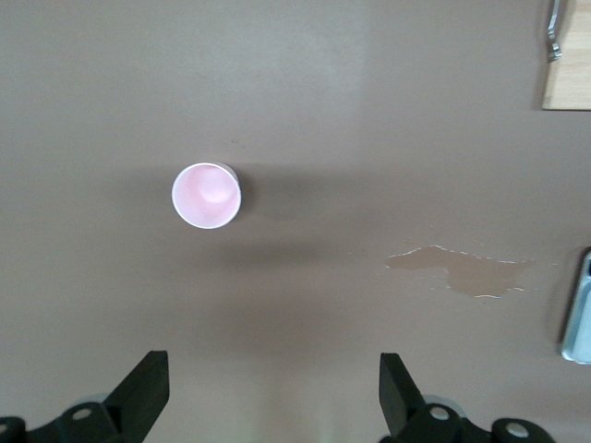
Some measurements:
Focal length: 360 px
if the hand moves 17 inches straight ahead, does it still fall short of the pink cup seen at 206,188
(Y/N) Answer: N
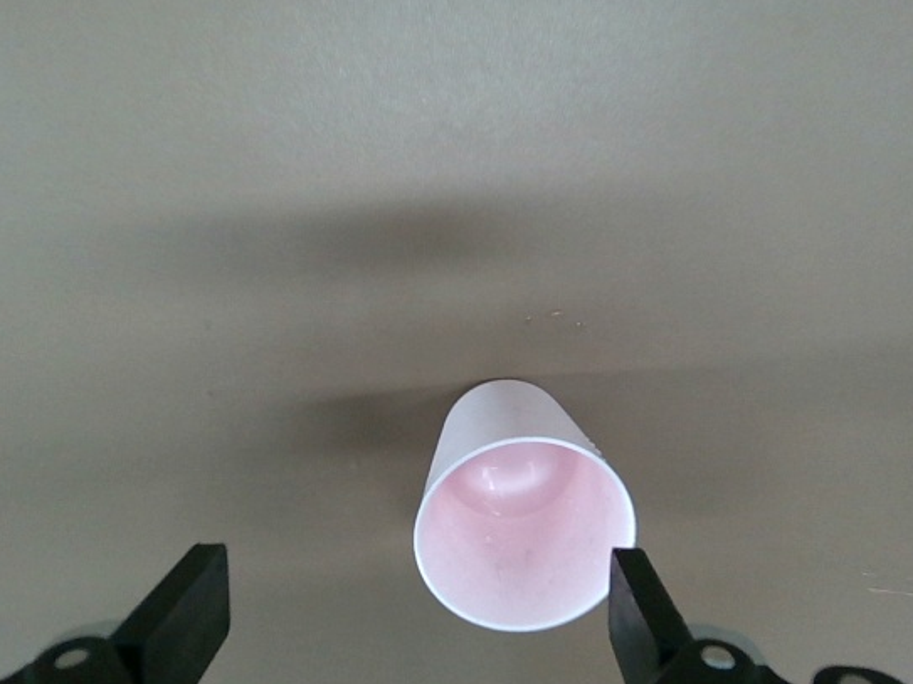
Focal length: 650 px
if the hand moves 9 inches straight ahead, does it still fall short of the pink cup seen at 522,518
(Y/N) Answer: N
